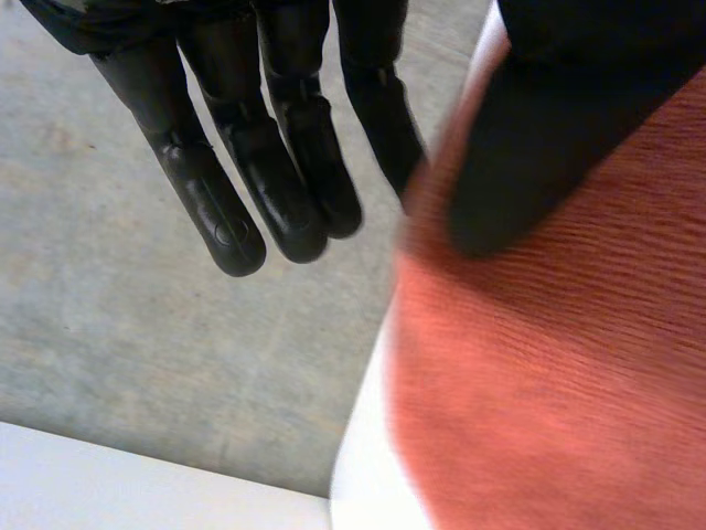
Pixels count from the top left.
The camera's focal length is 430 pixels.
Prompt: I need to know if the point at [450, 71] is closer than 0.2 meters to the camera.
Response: No.

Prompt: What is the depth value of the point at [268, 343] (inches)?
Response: 20.5

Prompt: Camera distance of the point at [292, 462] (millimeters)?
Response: 539

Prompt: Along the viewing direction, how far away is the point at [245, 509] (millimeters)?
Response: 463

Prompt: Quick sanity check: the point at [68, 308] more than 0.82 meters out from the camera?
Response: No.

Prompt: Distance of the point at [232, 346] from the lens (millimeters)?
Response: 515

